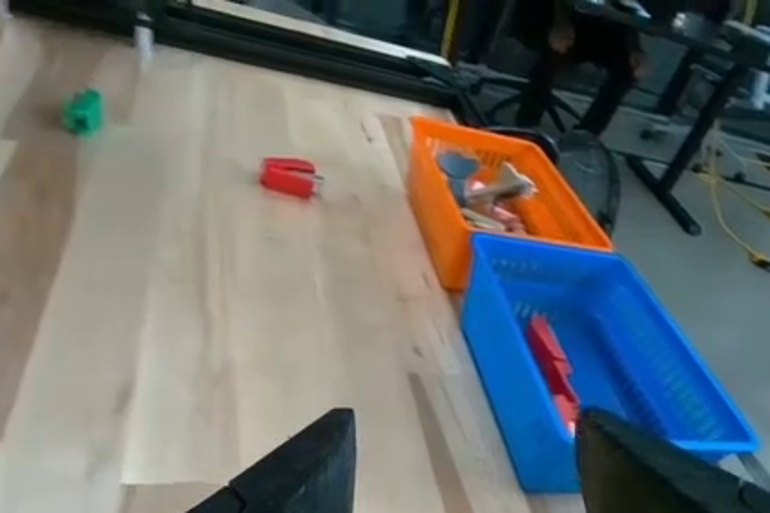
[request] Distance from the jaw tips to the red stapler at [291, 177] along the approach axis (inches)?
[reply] 13.0in.
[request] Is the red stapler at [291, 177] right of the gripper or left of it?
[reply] Left.
